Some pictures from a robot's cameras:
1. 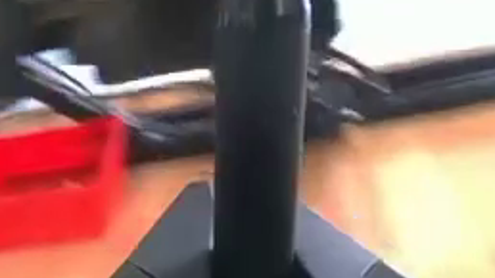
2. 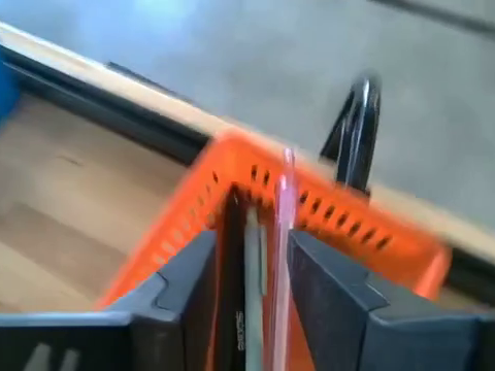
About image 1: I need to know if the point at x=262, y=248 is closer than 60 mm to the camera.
No
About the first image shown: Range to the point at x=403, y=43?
Around 668 mm
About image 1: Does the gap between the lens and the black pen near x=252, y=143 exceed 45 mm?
Yes
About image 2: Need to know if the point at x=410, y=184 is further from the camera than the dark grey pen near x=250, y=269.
Yes
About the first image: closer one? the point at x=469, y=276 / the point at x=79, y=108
The point at x=469, y=276
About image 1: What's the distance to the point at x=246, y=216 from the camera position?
Around 74 mm
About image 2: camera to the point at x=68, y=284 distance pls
Around 190 mm
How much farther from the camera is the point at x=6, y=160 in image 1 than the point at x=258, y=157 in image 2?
409 mm
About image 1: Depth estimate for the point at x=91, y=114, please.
Around 567 mm
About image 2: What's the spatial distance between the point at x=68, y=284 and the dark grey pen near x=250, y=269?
Around 109 mm
